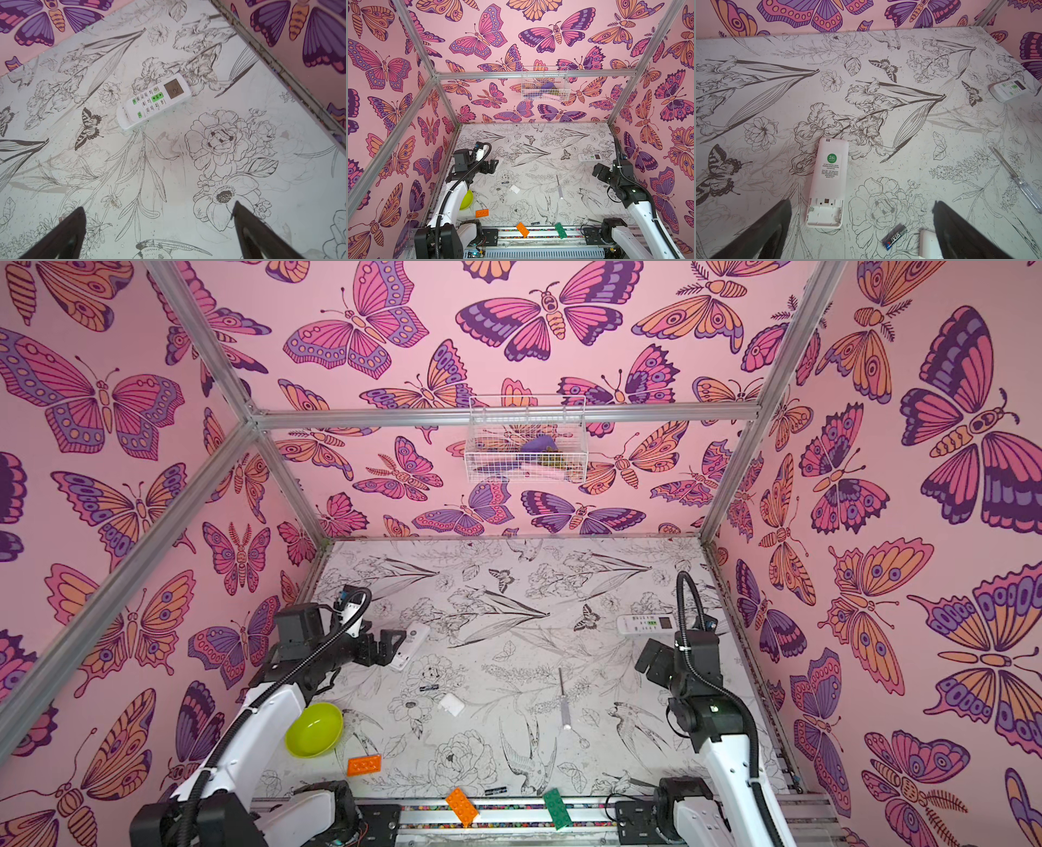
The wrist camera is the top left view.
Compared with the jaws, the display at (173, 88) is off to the right.
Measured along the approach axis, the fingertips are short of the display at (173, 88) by 23 cm.
